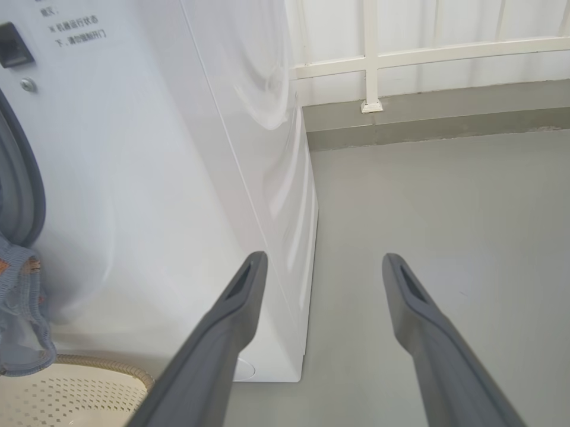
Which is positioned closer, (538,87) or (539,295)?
(539,295)

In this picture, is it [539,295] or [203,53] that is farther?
[539,295]

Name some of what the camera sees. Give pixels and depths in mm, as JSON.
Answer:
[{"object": "washing machine", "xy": [173, 149], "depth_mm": 174}]

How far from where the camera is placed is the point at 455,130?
0.795m

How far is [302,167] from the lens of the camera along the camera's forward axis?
509 millimetres

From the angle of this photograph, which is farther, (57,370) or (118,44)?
(57,370)

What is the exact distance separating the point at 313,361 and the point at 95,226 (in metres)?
0.345

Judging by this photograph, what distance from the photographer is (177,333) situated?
32.6 centimetres

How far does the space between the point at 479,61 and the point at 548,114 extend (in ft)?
0.841

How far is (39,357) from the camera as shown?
336mm

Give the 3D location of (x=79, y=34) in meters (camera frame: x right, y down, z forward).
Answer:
(-0.096, -0.084, 0.141)

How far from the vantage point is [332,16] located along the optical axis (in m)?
0.757

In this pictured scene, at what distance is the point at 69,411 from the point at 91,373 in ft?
0.472

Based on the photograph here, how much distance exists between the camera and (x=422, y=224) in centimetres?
58.9

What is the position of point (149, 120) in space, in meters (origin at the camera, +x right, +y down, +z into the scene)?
(-0.072, -0.050, 0.164)

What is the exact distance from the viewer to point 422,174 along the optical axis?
0.714 metres

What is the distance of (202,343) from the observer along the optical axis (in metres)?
0.066

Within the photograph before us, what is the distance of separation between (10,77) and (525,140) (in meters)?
1.000
